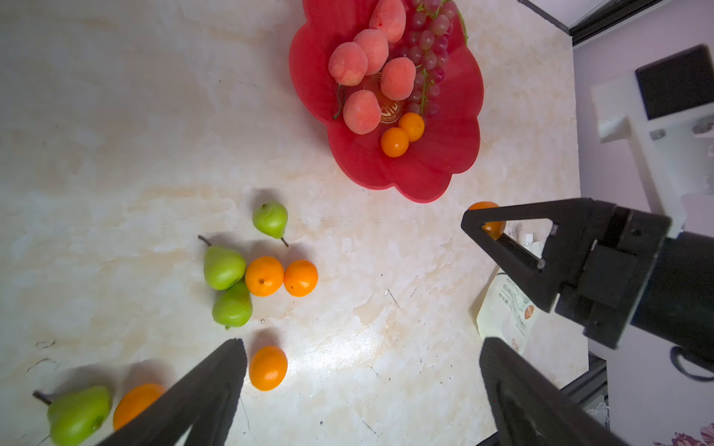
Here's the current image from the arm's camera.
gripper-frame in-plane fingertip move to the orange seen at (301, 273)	left by 5.3 centimeters, down by 6.4 centimeters
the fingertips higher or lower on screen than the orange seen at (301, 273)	lower
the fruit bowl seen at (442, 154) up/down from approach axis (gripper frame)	up by 0.8 centimeters
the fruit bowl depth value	31.9 centimeters
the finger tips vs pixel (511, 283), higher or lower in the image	lower
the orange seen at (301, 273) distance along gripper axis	12.4 centimeters
